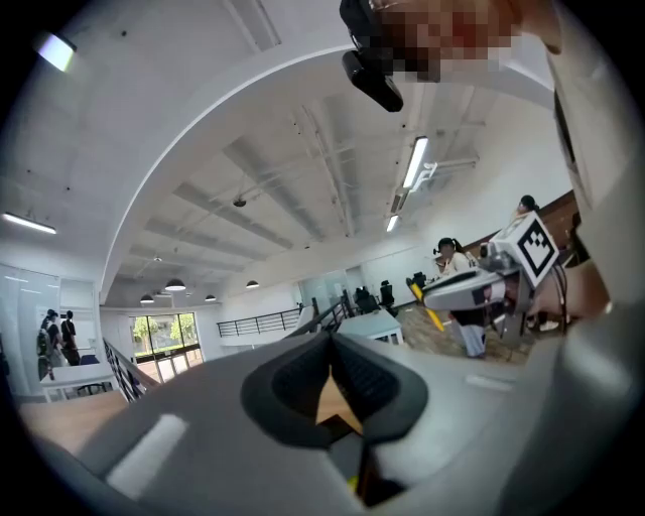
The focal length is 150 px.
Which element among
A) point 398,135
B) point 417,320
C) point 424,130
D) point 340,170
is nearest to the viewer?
point 424,130

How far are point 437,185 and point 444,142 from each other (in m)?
1.658

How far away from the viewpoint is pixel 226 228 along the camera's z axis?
3.951 meters

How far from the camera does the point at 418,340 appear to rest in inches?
94.35

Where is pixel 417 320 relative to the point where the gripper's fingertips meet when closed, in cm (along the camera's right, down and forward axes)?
(232.4, 157.3, 326.7)

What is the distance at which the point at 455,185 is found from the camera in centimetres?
300.9

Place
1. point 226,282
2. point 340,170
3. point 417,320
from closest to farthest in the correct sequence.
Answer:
point 340,170
point 417,320
point 226,282

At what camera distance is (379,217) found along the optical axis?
5.530 m

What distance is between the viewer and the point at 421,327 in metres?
2.922

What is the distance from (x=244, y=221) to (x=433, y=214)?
5.929m

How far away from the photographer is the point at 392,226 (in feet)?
15.864

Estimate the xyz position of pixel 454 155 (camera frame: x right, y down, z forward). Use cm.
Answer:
(277.6, -221.7, 234.6)

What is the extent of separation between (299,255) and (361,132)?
469.3 cm

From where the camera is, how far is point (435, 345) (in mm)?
1955

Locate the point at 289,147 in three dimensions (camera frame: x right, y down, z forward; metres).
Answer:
(-0.609, -1.837, 2.182)

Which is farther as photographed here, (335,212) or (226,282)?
(226,282)

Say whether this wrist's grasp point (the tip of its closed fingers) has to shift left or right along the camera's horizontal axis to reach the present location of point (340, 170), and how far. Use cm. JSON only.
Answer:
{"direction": "right", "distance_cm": 25.8}

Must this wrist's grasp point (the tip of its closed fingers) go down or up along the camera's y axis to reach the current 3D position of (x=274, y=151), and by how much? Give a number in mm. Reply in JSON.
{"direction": "up", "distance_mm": 1831}

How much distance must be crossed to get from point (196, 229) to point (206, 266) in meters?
2.146

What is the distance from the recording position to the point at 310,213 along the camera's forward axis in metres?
4.424

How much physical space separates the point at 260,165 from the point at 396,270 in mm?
5242

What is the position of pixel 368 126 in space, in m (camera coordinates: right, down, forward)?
(0.659, -2.056, 1.903)

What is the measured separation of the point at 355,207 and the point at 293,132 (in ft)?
9.552

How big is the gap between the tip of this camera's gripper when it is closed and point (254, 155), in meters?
2.941

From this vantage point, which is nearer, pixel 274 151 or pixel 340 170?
pixel 274 151

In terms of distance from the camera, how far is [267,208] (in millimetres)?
3749

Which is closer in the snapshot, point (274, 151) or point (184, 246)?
point (274, 151)
